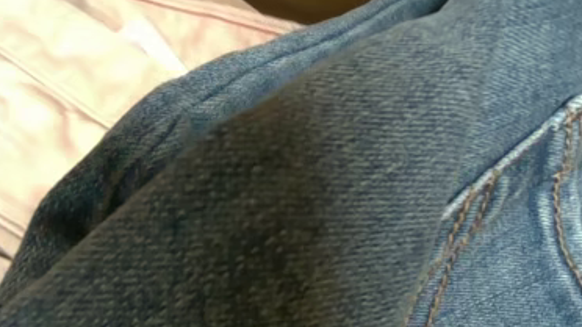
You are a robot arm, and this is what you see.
distance from camera to the spot at x=111, y=93 (centimetres):
22.6
the spot at x=5, y=193 distance from lens (centimetres):
20.3
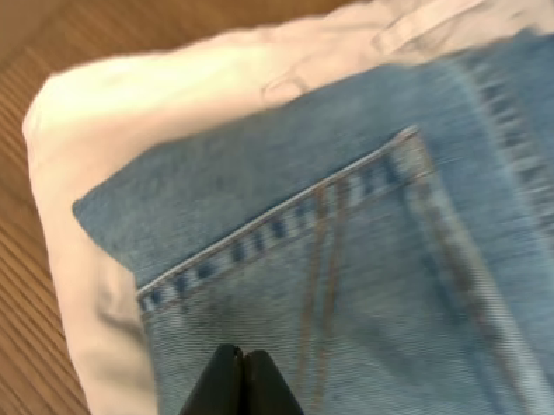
distance from camera to the spot at x=515, y=248 (centimetres):
14.7
the spot at x=459, y=234 distance from lens (centimetres):
14.8
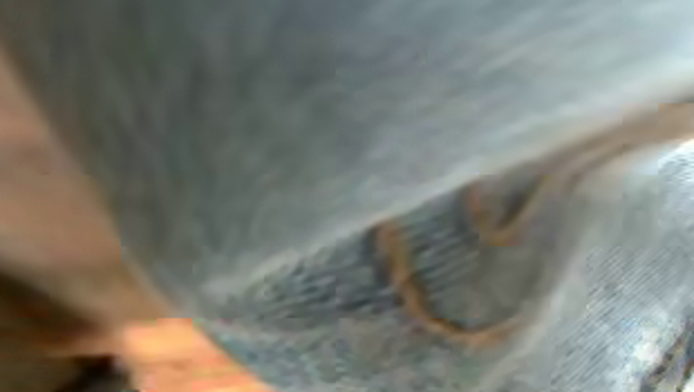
distance from camera to the spot at x=128, y=137 (centimetres):
7.5
the spot at x=61, y=70 distance from lens (centimetres):
6.8
